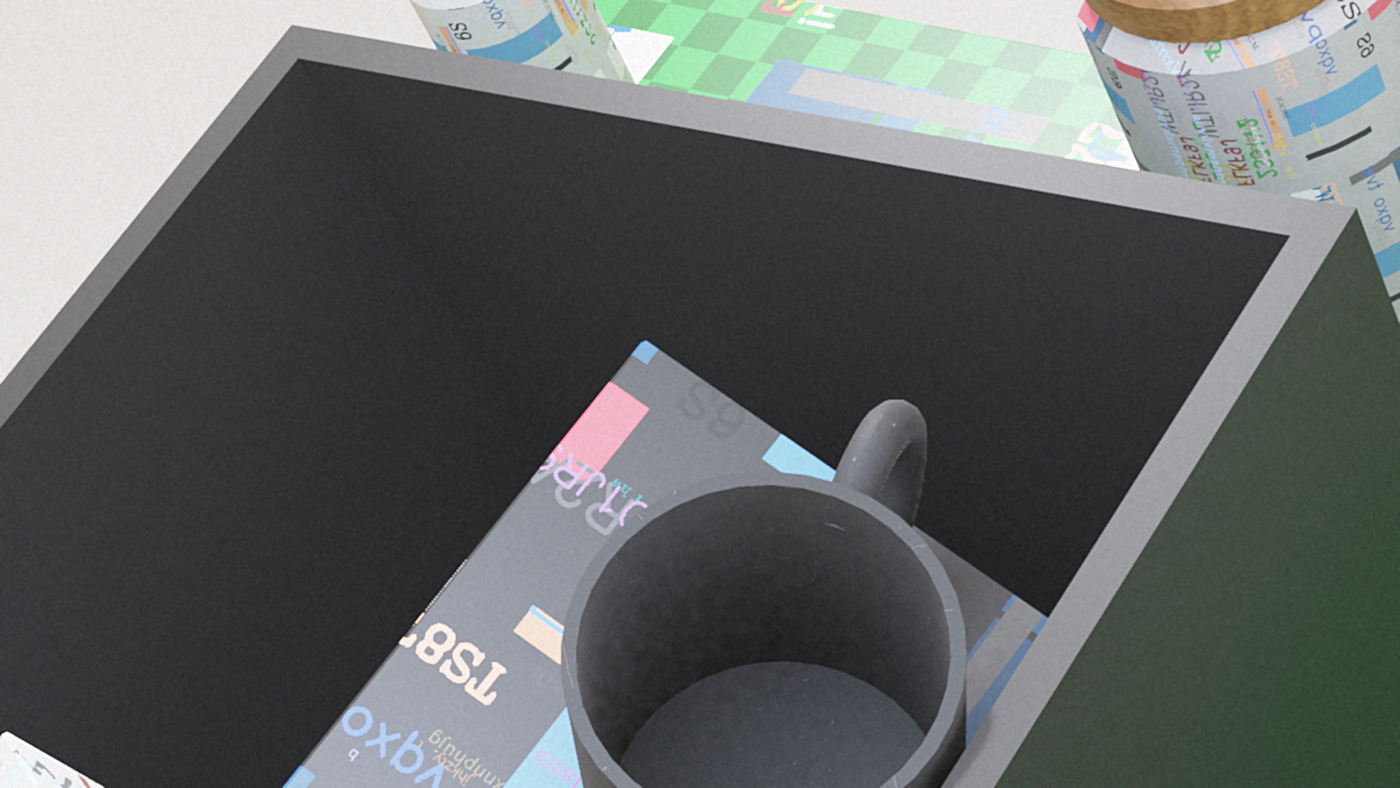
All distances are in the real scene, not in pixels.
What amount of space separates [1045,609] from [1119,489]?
0.236 ft

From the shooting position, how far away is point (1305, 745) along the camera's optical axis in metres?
0.86

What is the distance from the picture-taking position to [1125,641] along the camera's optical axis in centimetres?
79.3

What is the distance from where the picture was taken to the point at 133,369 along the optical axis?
3.213ft

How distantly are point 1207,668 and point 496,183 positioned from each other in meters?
0.26

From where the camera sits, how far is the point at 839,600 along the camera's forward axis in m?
0.84

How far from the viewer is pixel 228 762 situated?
1.03m

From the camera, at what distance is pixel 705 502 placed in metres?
0.80

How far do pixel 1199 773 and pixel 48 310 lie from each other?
176.3 cm

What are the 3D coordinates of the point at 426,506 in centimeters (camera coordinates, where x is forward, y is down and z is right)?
(107.1, 2.9, -7.1)

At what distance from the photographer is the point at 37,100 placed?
2669mm

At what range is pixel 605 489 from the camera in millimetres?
892

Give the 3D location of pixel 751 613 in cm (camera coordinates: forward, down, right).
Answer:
(85.1, 4.5, 1.1)

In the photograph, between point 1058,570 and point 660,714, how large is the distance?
0.16m

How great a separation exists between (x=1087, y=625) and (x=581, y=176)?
235mm

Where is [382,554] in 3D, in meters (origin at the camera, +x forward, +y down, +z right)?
(1.061, 0.041, -0.082)

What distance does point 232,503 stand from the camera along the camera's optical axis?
101.4cm

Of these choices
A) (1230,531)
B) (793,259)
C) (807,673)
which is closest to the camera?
(1230,531)

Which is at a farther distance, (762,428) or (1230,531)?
(762,428)

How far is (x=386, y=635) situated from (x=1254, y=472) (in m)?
0.32

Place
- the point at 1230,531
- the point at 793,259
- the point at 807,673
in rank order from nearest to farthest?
the point at 1230,531 < the point at 807,673 < the point at 793,259

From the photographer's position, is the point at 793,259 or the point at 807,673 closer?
the point at 807,673
